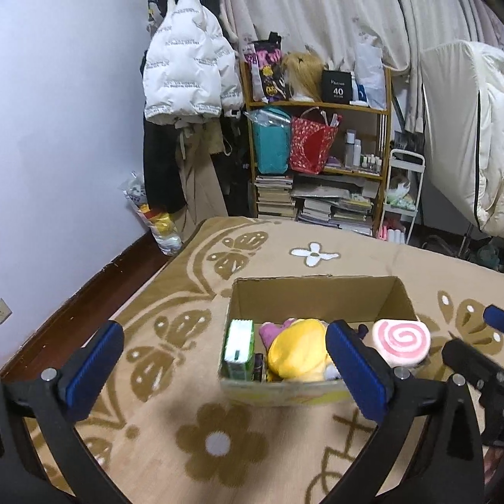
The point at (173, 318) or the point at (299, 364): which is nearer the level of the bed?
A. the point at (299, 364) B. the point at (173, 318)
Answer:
B
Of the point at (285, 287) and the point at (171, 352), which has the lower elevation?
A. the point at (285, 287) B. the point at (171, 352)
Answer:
B
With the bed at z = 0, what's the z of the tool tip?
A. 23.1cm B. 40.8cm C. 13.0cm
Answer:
A
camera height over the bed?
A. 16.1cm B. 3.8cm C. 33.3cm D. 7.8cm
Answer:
C
